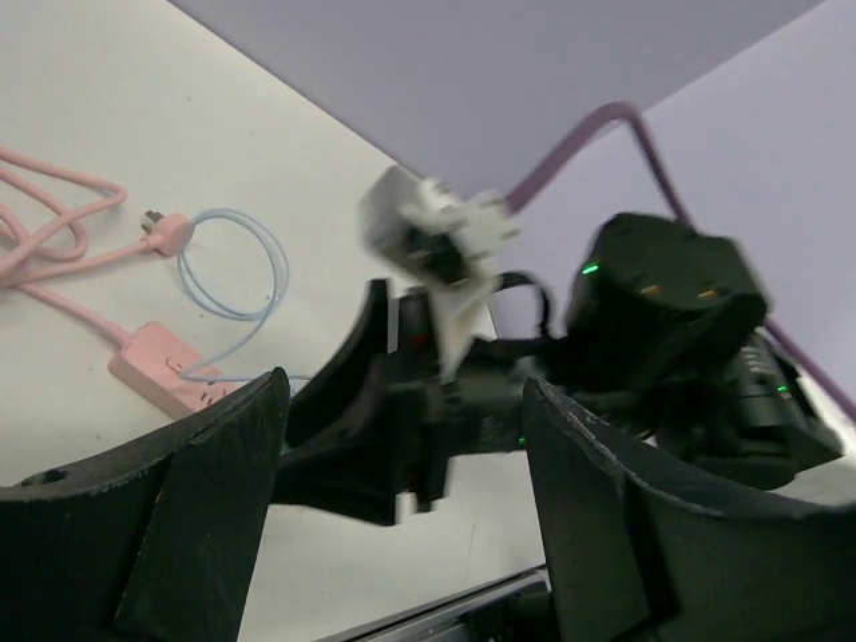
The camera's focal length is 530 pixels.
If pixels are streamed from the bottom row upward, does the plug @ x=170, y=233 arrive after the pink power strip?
yes
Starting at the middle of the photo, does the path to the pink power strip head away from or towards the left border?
towards
